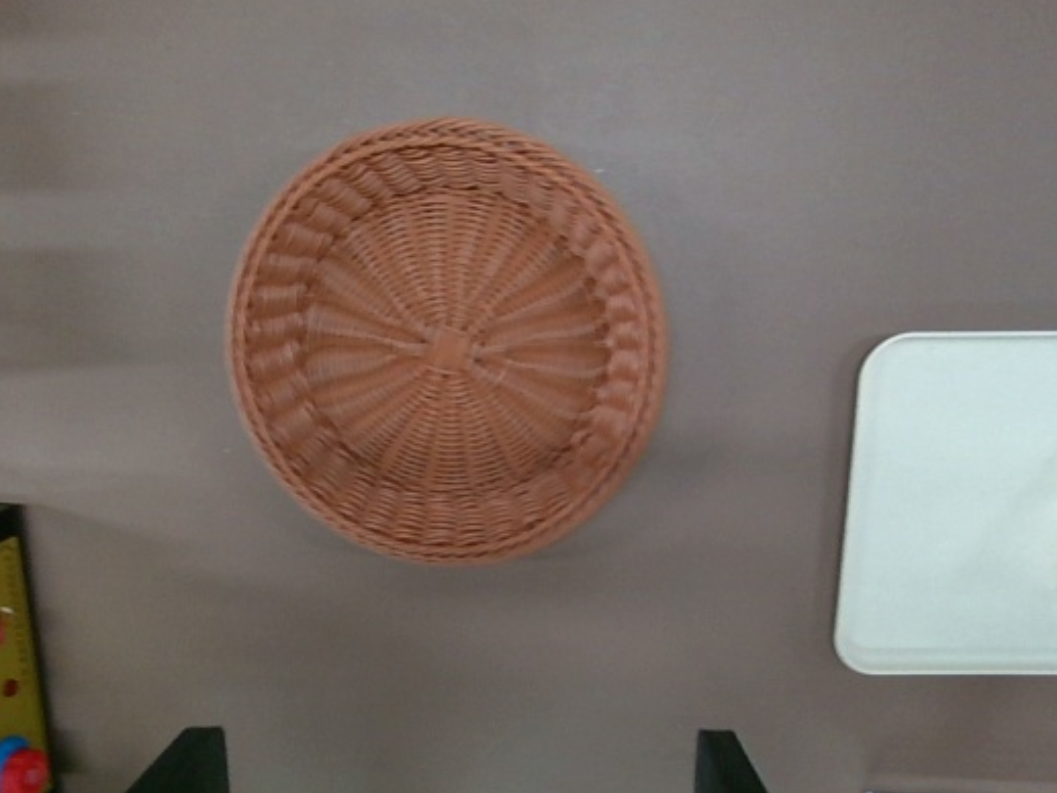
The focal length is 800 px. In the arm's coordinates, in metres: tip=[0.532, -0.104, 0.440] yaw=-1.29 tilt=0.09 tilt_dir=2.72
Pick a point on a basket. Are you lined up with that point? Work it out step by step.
Basket: at (450, 338)
Spot straight below the gripper: (540, 422)
Error right in the picture ~ -0.064 m
Error up in the picture ~ 0.060 m
Picture right, in the arm's axes = (cos(yaw), sin(yaw)) = (cos(-1.29), sin(-1.29)) = (0.277, -0.961)
Picture up, in the arm's axes = (-sin(yaw), cos(yaw)) = (0.961, 0.277)
Move = error right * picture right + error up * picture up = -0.064 * (0.277, -0.961) + 0.060 * (0.961, 0.277) = (0.040, 0.078) m
New position = tip + move = (0.532, -0.104) + (0.040, 0.078) = (0.572, -0.026) m
Length of the move = sqrt(0.040**2 + 0.078**2) = 0.088 m
Lined up (within 0.02 m)? 0.088 >= 0.02, so no
